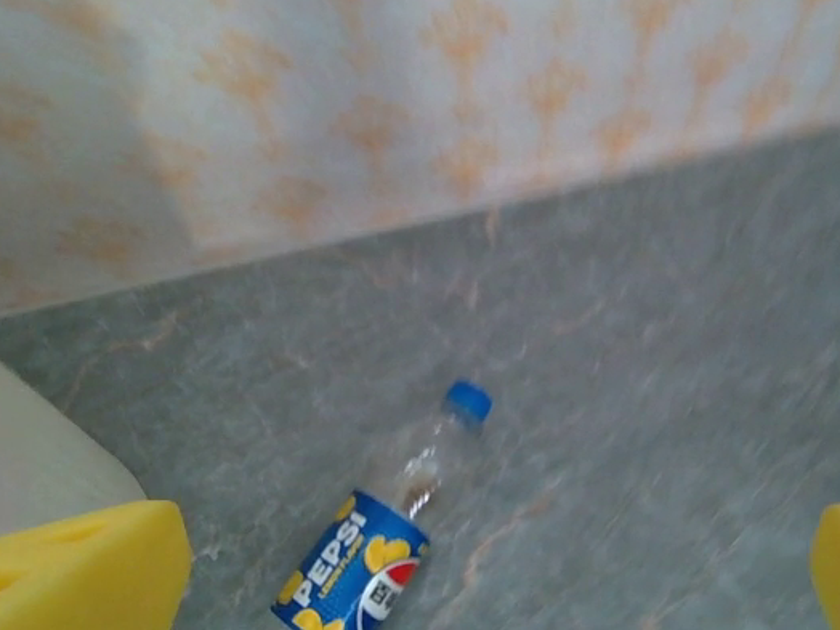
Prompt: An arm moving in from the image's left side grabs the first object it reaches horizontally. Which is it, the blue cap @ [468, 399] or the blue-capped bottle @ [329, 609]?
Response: the blue-capped bottle

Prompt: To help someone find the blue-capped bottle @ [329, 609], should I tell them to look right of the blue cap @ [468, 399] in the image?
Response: no

